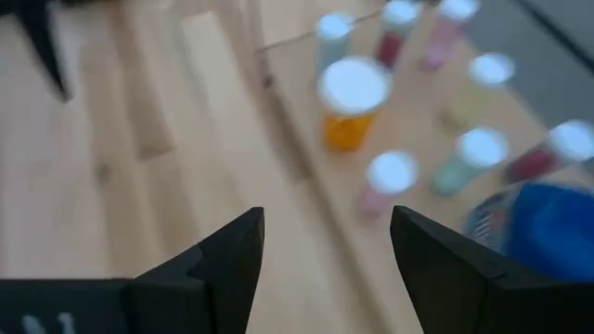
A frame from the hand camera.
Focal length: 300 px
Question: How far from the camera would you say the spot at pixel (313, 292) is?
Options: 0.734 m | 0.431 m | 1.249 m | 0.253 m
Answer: 0.253 m

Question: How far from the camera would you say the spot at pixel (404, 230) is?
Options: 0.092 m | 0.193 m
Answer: 0.092 m

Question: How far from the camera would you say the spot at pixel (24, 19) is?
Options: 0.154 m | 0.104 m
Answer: 0.154 m

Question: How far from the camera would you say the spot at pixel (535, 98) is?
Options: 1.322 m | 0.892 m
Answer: 1.322 m

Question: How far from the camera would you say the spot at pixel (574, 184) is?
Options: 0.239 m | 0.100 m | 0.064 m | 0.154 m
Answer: 0.239 m

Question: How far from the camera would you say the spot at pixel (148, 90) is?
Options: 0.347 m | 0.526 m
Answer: 0.347 m

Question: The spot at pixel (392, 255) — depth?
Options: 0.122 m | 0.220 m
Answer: 0.220 m

